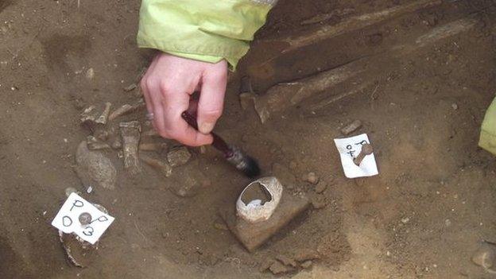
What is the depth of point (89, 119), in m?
2.449
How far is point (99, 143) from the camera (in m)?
2.432
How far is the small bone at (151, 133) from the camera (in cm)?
245.3
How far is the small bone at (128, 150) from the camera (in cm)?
244.1
